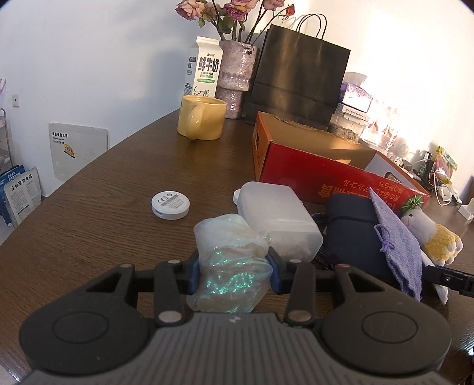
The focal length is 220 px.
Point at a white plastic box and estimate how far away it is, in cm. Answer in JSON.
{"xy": [272, 209], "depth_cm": 19.7}
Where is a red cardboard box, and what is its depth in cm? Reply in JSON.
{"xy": [318, 163], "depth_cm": 27.2}
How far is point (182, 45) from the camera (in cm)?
62.2
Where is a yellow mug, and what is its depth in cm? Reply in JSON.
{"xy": [201, 114], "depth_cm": 36.9}
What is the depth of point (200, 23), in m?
0.452
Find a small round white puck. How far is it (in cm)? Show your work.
Pixel: (168, 205)
Opposite edges: (151, 205), (189, 205)
Size in pixels = 189 − 151 = 38 px
Physical size ≈ 3.9 cm
Depth = focal length × physical size ÷ size in pixels = 220 × 3.9 ÷ 38 = 22.6 cm
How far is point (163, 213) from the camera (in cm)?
21.0
